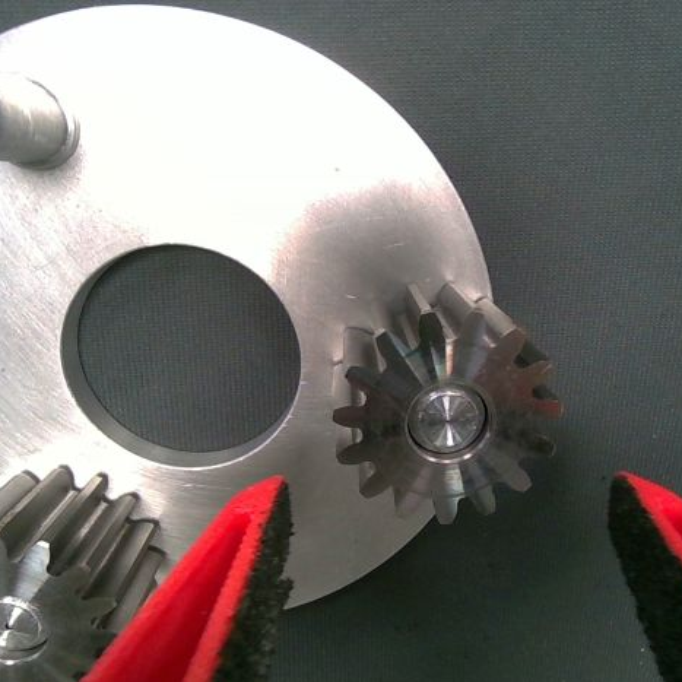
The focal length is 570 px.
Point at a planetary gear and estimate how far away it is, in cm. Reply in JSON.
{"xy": [450, 419], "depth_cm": 9.6}
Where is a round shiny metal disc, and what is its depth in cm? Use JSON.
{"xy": [230, 142], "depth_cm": 10.5}
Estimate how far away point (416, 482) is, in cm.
9.9
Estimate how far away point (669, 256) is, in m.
0.13
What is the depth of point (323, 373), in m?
0.12
